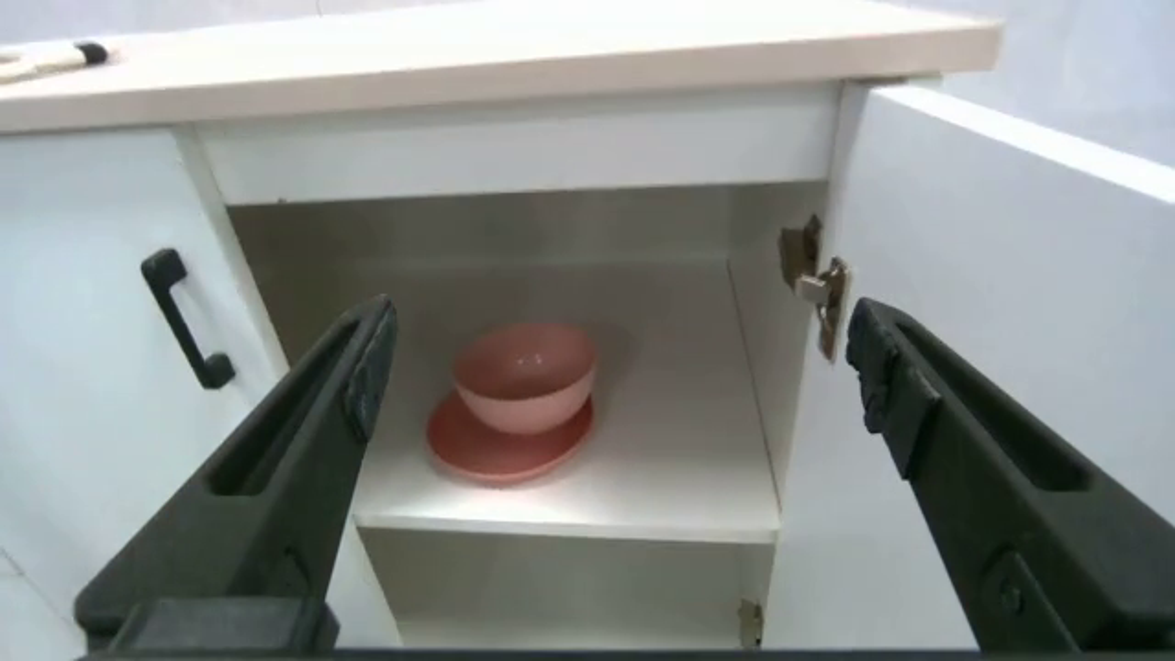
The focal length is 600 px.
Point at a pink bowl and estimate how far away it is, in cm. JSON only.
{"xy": [524, 369], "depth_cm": 63.8}
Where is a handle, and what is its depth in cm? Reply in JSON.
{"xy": [166, 268], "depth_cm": 37.5}
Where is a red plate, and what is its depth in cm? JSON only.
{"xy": [496, 458], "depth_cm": 55.2}
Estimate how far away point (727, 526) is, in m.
0.488
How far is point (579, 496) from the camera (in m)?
0.525
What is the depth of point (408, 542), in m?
0.816
